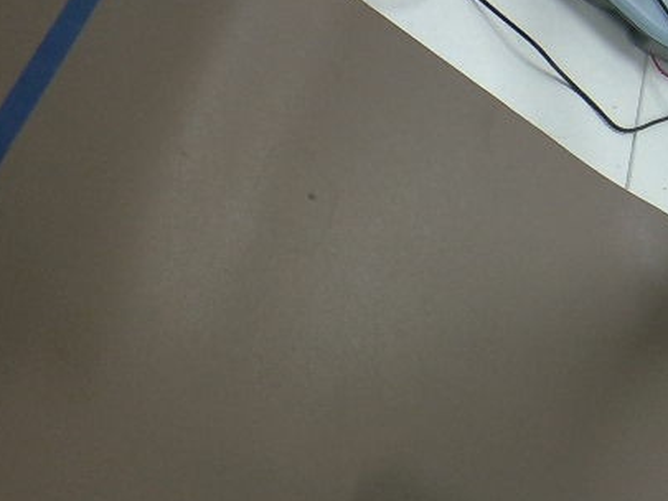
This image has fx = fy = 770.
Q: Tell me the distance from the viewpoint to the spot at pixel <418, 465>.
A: Close to 32.2 cm.
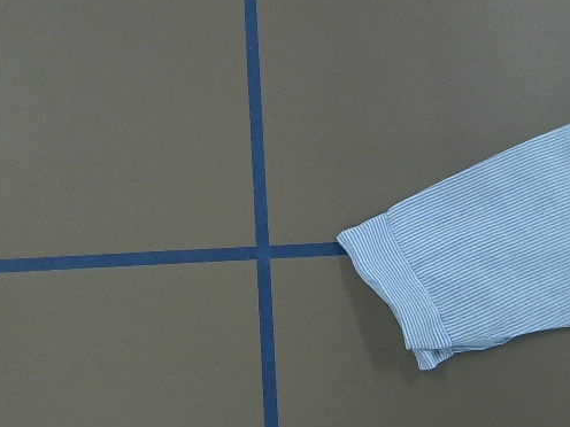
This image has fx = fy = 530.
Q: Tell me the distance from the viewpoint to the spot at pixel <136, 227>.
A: Close to 40.1 cm.
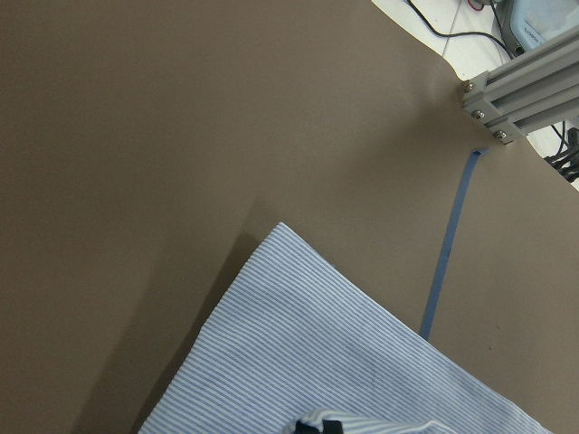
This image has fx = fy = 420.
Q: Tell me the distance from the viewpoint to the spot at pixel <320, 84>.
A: Close to 31.7 cm.
